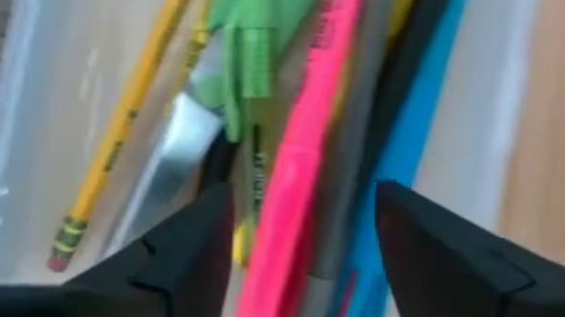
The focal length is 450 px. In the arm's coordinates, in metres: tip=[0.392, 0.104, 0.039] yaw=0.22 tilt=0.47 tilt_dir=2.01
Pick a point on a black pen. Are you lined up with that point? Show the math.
Black pen: at (437, 10)
Going straight down, the gripper lands at: (308, 201)
Error right in the image ~ 0.038 m
Error up in the image ~ 0.054 m
Image right, in the arm's axes = (cos(yaw), sin(yaw)) = (cos(0.22), sin(0.22)) = (0.976, 0.218)
Image up, in the arm's axes = (-sin(yaw), cos(yaw)) = (-0.218, 0.976)
Move = error right * image right + error up * image up = 0.038 * (0.976, 0.218) + 0.054 * (-0.218, 0.976) = (0.025, 0.061) m
Target = tip + move = (0.392, 0.104) + (0.025, 0.061) = (0.417, 0.165) m
Length of the move = sqrt(0.025**2 + 0.061**2) = 0.066 m
Lined up (within 0.02 m)? 0.066 >= 0.02, so no
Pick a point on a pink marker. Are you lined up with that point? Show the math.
Pink marker: at (319, 135)
Going straight down, the gripper lands at: (308, 201)
Error right in the image ~ 0.003 m
Error up in the image ~ 0.018 m
Image right, in the arm's axes = (cos(yaw), sin(yaw)) = (cos(0.22), sin(0.22)) = (0.976, 0.218)
Image up, in the arm's axes = (-sin(yaw), cos(yaw)) = (-0.218, 0.976)
Move = error right * image right + error up * image up = 0.003 * (0.976, 0.218) + 0.018 * (-0.218, 0.976) = (-0.001, 0.018) m
Target = tip + move = (0.392, 0.104) + (-0.001, 0.018) = (0.391, 0.122) m
Length of the move = sqrt((-0.001)**2 + 0.018**2) = 0.018 m
Lined up (within 0.02 m)? 0.018 < 0.02, so yes
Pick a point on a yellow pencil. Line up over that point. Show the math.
Yellow pencil: at (145, 79)
Going straight down, the gripper lands at: (308, 201)
Error right in the image ~ -0.055 m
Error up in the image ~ 0.039 m
Image right, in the arm's axes = (cos(yaw), sin(yaw)) = (cos(0.22), sin(0.22)) = (0.976, 0.218)
Image up, in the arm's axes = (-sin(yaw), cos(yaw)) = (-0.218, 0.976)
Move = error right * image right + error up * image up = -0.055 * (0.976, 0.218) + 0.039 * (-0.218, 0.976) = (-0.062, 0.026) m
Target = tip + move = (0.392, 0.104) + (-0.062, 0.026) = (0.330, 0.130) m
Length of the move = sqrt((-0.062)**2 + 0.026**2) = 0.067 m
Lined up already (within 0.02 m)? 0.067 >= 0.02, so no
